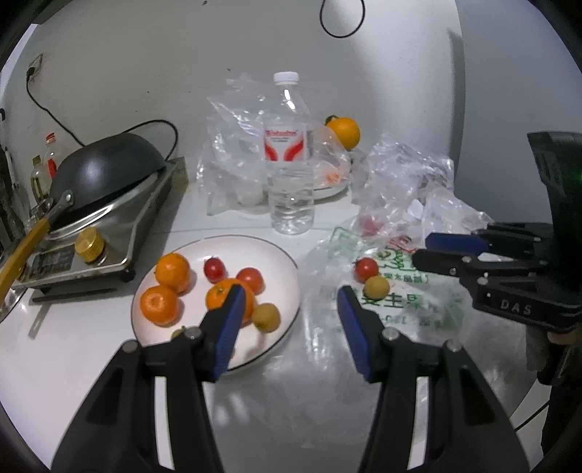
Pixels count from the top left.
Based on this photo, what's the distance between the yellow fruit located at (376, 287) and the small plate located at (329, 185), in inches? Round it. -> 9
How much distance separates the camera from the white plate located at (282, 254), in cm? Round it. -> 24
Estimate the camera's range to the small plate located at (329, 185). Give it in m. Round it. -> 0.38
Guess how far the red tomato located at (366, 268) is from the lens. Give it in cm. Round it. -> 23
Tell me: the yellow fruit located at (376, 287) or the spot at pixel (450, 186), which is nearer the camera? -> yellow fruit located at (376, 287)
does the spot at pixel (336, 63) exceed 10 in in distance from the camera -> Yes.
